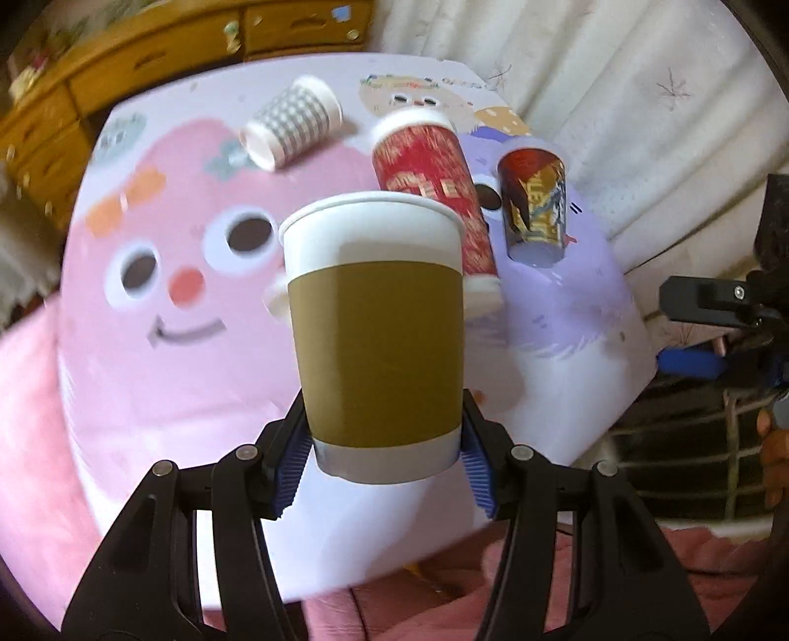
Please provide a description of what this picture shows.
A black gripper holds a white paper cup with a brown band above a table printed with cartoon faces, on which several other patterned cups are placed.
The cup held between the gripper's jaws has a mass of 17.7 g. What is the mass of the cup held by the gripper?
17.7 g
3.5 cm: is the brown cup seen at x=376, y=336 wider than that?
Yep
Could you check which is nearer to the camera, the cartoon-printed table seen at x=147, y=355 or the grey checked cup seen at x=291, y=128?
That's the cartoon-printed table.
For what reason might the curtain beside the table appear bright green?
The curtain is off-white, not green.
